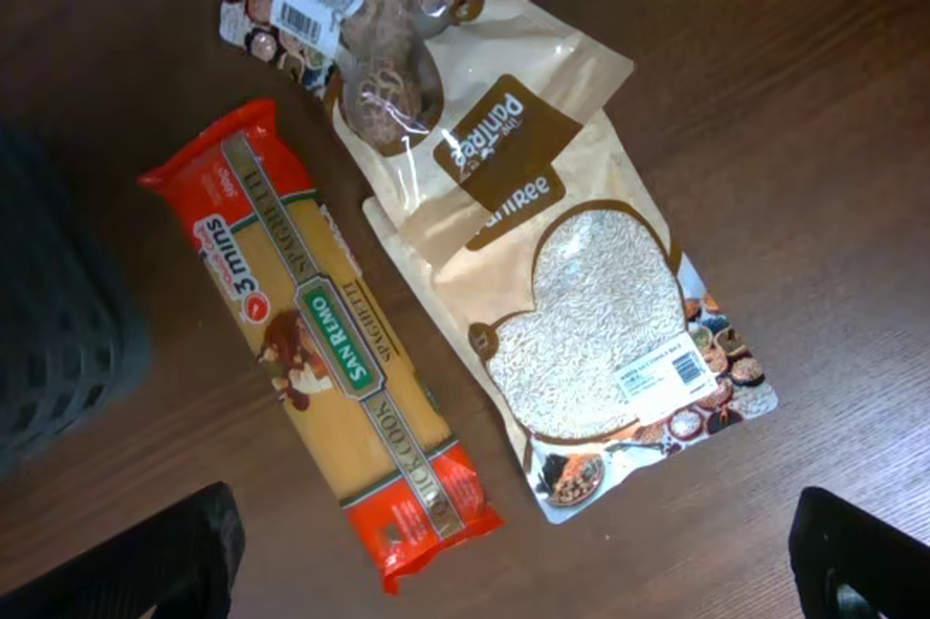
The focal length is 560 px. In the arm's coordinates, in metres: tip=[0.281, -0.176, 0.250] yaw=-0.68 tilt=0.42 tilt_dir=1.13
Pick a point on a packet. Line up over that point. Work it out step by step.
Packet: pixel (233, 183)
Going straight down, the gripper lands at: (564, 360)
Offset right in the picture ~ -0.203 m
Offset up in the picture ~ 0.107 m
Picture right, in the arm's axes = (cos(yaw), sin(yaw)) = (cos(-0.68), sin(-0.68)) = (0.778, -0.629)
Picture up, in the arm's axes = (-sin(yaw), cos(yaw)) = (0.629, 0.778)
Move = offset right * picture right + offset up * picture up = -0.203 * (0.778, -0.629) + 0.107 * (0.629, 0.778) = (-0.091, 0.211) m
Target = tip + move = (0.281, -0.176) + (-0.091, 0.211) = (0.190, 0.035) m
Distance to move = sqrt((-0.091)**2 + 0.211**2) = 0.230 m
Lined up before moving (within 0.02 m)? 0.230 >= 0.02, so no
